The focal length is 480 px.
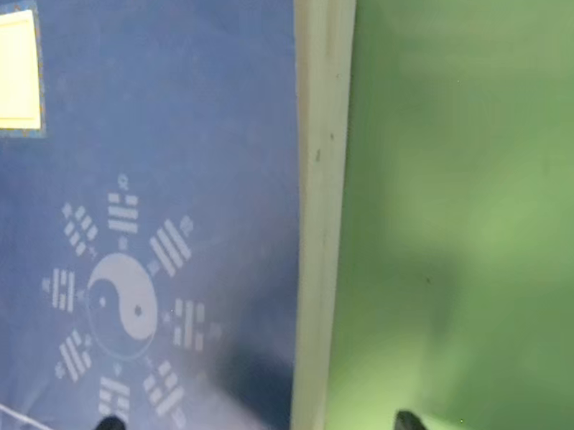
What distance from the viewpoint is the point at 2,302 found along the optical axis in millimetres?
138

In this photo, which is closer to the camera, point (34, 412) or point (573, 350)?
point (573, 350)

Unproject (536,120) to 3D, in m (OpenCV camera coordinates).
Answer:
(0.053, -0.020, 0.108)

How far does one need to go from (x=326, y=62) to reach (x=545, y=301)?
6.4cm

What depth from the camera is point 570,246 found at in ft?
0.345

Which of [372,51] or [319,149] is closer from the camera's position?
[319,149]

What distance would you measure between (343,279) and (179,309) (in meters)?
0.041

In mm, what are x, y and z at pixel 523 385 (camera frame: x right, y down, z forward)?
(48, 32, 108)

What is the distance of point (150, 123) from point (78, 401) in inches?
2.69

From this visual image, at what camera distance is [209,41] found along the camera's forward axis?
9.8 centimetres

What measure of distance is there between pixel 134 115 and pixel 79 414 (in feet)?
0.234

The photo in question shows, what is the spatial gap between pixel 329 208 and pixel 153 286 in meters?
0.043

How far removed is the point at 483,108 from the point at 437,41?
19 millimetres

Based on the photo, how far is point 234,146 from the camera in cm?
9.9

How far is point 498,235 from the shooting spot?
0.363 ft

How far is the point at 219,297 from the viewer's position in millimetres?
103

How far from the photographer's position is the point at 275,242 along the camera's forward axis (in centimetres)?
9.7

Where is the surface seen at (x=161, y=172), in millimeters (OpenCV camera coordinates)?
(-28, -9, 108)

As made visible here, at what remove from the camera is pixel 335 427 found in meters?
0.124

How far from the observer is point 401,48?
0.121 meters

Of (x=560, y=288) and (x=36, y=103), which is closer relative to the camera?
(x=560, y=288)
